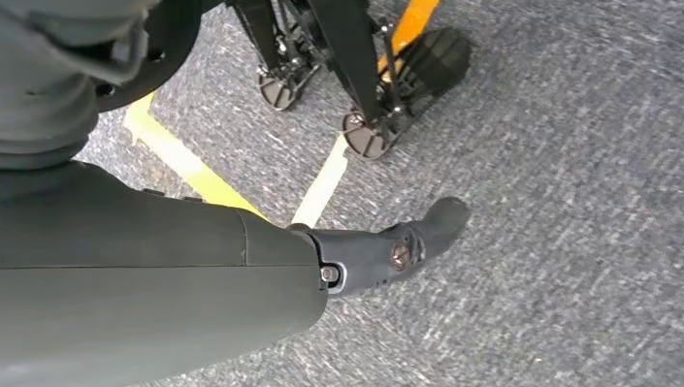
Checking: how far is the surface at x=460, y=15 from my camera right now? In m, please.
The z-distance from the camera to the surface at x=460, y=15 is 0.588m.
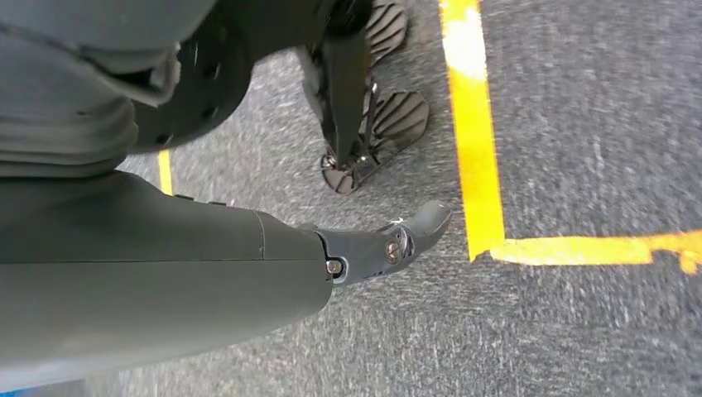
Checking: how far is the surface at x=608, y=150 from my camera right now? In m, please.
The z-distance from the camera to the surface at x=608, y=150 is 0.479m.
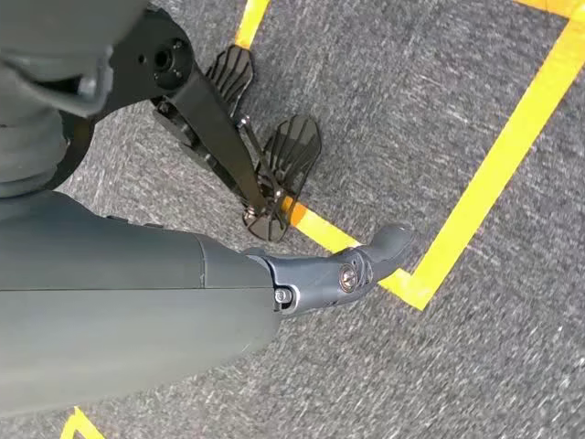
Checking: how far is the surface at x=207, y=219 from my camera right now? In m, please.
The z-distance from the camera to the surface at x=207, y=219 is 0.765m.
